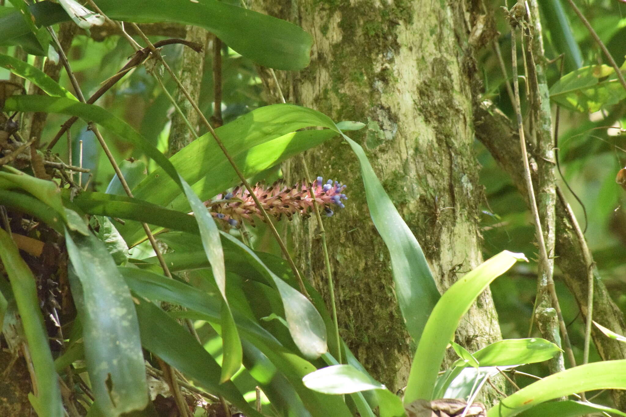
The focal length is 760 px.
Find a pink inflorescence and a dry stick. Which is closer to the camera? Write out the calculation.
Pink inflorescence: at (277, 200), depth: about 91.1 cm
Dry stick: at (533, 201), depth: about 104.2 cm
Depths: 91.1 < 104.2
Answer: pink inflorescence
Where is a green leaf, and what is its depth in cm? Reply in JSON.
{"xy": [242, 145], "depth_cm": 90.3}
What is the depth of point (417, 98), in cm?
110.1
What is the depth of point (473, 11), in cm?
125.9
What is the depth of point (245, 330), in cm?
77.7
